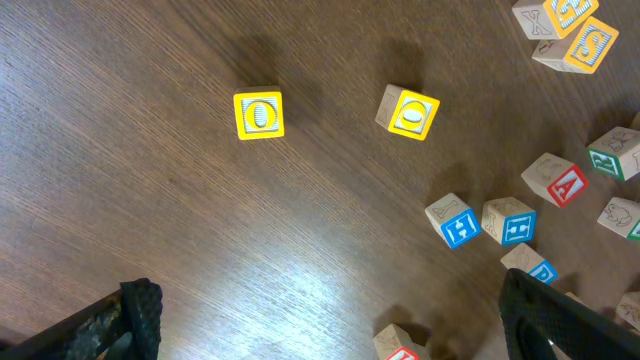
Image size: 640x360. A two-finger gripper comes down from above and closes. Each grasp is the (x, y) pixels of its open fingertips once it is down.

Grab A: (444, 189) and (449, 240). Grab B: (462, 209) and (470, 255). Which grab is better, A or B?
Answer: A

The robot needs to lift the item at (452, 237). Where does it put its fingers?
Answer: [[421, 231], [472, 199]]

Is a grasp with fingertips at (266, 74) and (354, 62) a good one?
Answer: No

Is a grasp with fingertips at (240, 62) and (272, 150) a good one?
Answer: Yes

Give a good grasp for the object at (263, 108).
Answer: [[222, 110], [297, 106]]

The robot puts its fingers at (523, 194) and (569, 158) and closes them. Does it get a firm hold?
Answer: Yes

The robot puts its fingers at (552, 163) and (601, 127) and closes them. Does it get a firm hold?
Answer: No

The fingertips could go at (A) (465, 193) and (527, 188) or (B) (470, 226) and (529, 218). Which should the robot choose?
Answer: B

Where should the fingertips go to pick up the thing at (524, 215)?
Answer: [[494, 244], [509, 183]]

